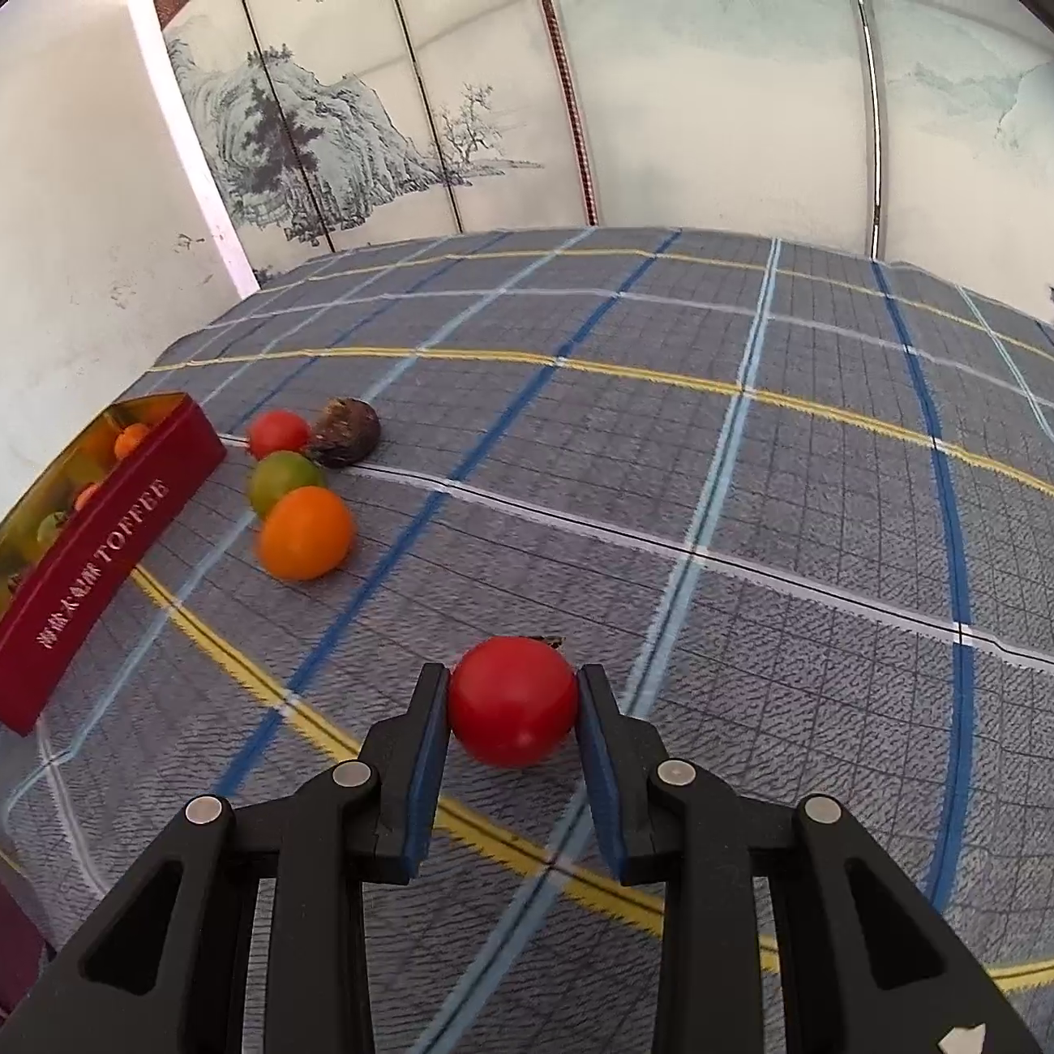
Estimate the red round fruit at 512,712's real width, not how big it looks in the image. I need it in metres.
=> 0.027 metres
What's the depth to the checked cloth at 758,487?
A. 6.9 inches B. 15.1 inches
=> A
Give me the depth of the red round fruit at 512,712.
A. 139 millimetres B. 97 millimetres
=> B
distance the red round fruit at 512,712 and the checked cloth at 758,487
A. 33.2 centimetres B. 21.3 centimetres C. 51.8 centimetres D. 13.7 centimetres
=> D
